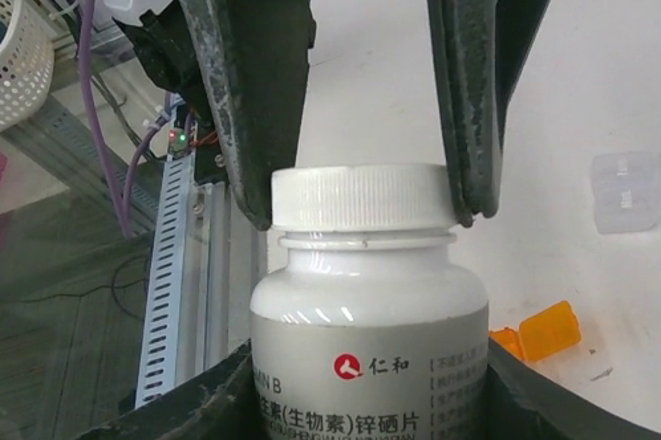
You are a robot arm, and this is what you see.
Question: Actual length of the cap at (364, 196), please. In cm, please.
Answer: 3.4 centimetres

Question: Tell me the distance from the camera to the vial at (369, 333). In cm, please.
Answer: 8.9 centimetres

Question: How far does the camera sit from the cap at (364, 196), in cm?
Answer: 9.1 centimetres

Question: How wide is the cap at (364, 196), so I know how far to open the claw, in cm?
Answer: 1.1 centimetres

